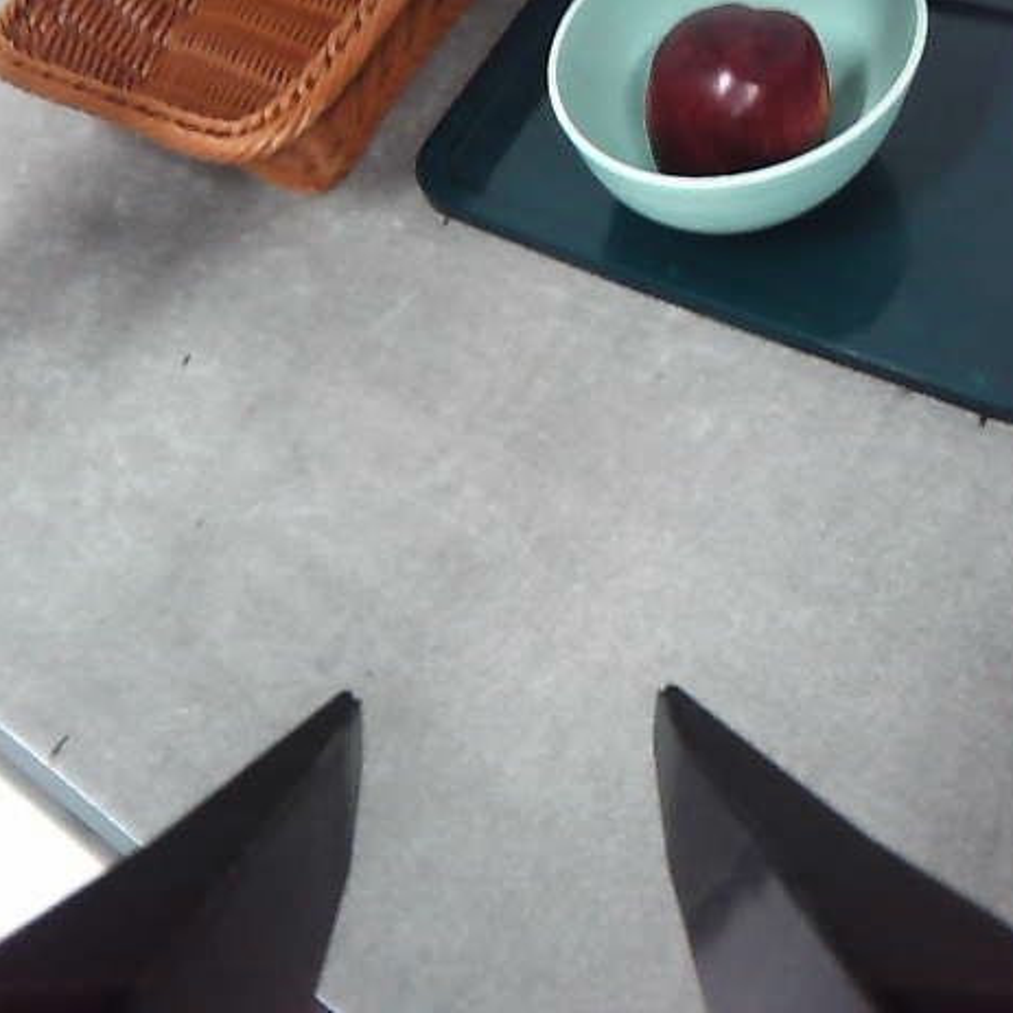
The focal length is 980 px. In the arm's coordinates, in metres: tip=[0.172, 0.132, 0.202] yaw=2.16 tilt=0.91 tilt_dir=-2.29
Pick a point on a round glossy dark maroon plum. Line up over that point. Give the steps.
Round glossy dark maroon plum: at (736, 88)
Where the gripper would land: (710, 888)
Error right in the image ≈ 0.040 m
Error up in the image ≈ 0.228 m
Image right, in the arm's axes = (cos(yaw), sin(yaw)) = (cos(2.16), sin(2.16)) = (-0.556, 0.831)
Image up, in the arm's axes = (-sin(yaw), cos(yaw)) = (-0.831, -0.556)
Move = error right × image right + error up × image up = 0.040 × (-0.556, 0.831) + 0.228 × (-0.831, -0.556) = (-0.212, -0.094) m
Goal = tip + move = (0.172, 0.132) + (-0.212, -0.094) = (-0.040, 0.038) m
Distance to move = √((-0.212)² + (-0.094)²) = 0.232 m
Lined up to begin with (within 0.02 m)? 0.232 ≥ 0.02, so no
